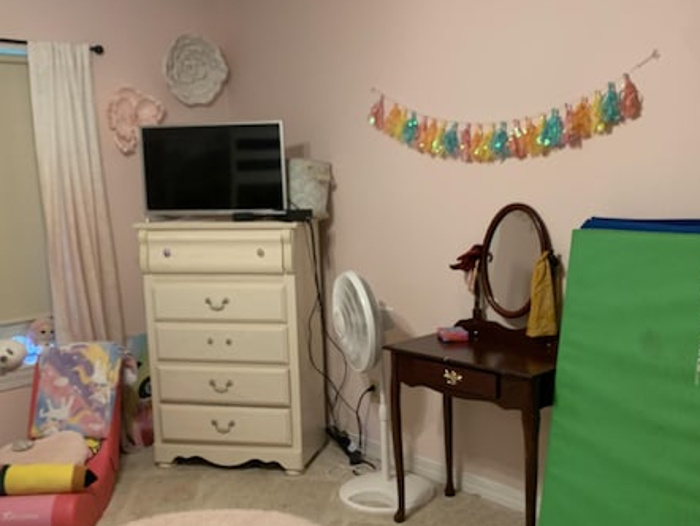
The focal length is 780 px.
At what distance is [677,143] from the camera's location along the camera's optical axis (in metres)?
2.48

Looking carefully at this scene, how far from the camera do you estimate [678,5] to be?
7.96 ft

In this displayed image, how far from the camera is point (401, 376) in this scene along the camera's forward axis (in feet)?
9.54

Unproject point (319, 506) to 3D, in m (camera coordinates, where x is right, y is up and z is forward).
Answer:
(-0.13, -1.00, 3.21)

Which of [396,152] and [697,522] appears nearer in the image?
[697,522]

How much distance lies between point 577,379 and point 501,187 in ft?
2.91

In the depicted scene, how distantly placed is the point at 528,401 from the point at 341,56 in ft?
6.29

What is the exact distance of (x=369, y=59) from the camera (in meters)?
3.49

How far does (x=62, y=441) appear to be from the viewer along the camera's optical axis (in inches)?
130

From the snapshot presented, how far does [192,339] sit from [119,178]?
3.24 feet

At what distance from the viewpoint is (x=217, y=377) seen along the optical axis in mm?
3607

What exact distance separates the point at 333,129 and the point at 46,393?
1.79 metres

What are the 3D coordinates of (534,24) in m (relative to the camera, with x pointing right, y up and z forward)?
(0.67, 0.87, 2.84)

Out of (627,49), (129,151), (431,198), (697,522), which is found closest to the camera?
(697,522)

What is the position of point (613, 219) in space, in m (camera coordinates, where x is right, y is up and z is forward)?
(0.88, 0.14, 2.57)

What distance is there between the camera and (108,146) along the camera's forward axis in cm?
398

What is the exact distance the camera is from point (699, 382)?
84.0 inches

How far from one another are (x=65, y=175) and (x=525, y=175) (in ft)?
7.14

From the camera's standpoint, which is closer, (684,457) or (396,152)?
(684,457)

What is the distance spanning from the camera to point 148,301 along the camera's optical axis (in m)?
3.65

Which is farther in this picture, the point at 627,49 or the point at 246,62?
the point at 246,62

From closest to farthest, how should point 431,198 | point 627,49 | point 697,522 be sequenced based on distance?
1. point 697,522
2. point 627,49
3. point 431,198

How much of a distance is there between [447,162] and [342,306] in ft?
2.40
